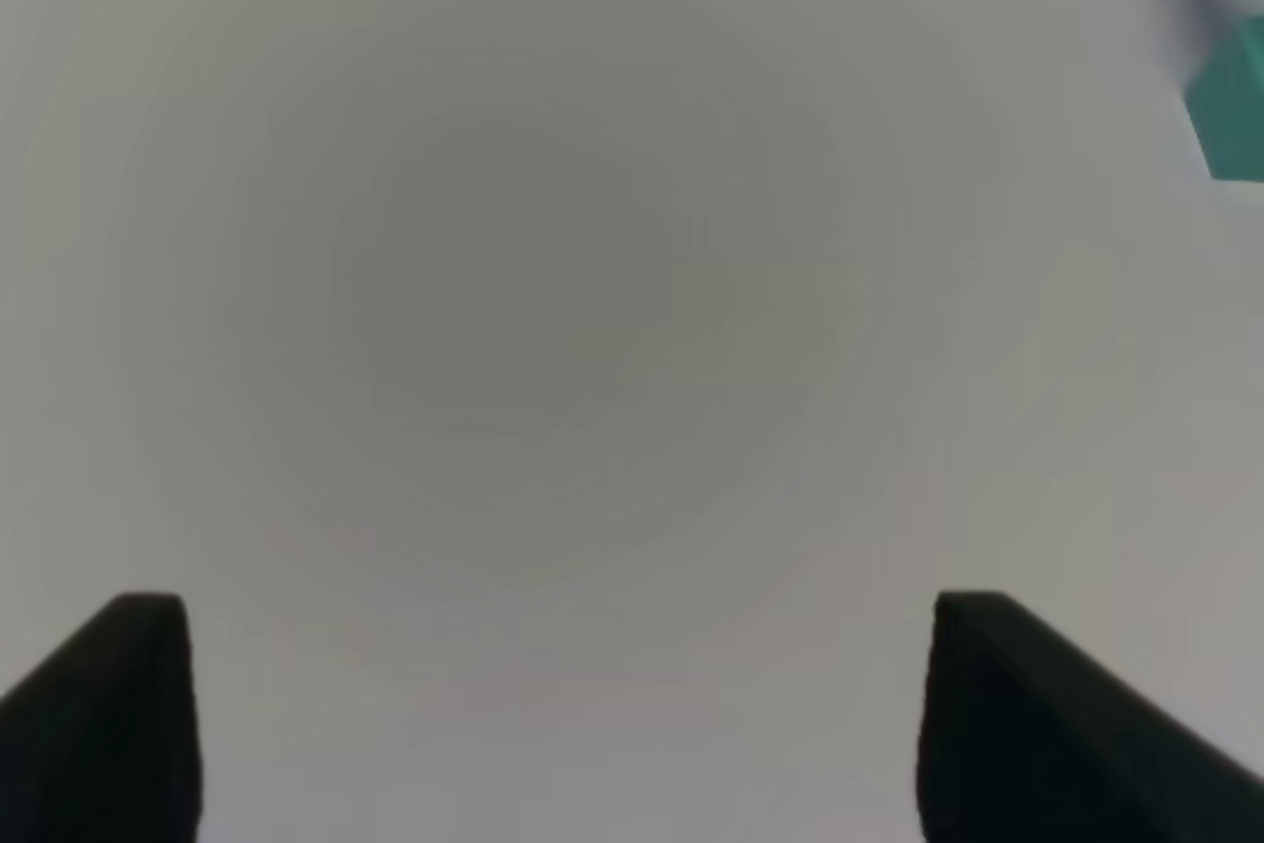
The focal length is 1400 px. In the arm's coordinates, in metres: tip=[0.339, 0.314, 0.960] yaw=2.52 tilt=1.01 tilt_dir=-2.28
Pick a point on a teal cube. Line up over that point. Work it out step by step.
Teal cube: pixel (1225, 96)
Where the gripper would land: below the image
Offset right in the image ≈ 0.223 m
Offset up in the image ≈ 0.233 m
Image right, in the arm's axes = (cos(yaw), sin(yaw)) = (cos(2.52), sin(2.52)) = (-0.813, 0.582)
Image up, in the arm's axes = (-sin(yaw), cos(yaw)) = (-0.582, -0.813)
Move = offset right × image right + offset up × image up = 0.223 × (-0.813, 0.582) + 0.233 × (-0.582, -0.813) = (-0.317, -0.060) m
Target = tip + move = (0.339, 0.314) + (-0.317, -0.060) = (0.022, 0.254) m
Distance to move = √((-0.317)² + (-0.060)²) = 0.323 m
Lined up before the move (within 0.02 m)? 0.323 ≥ 0.02, so no
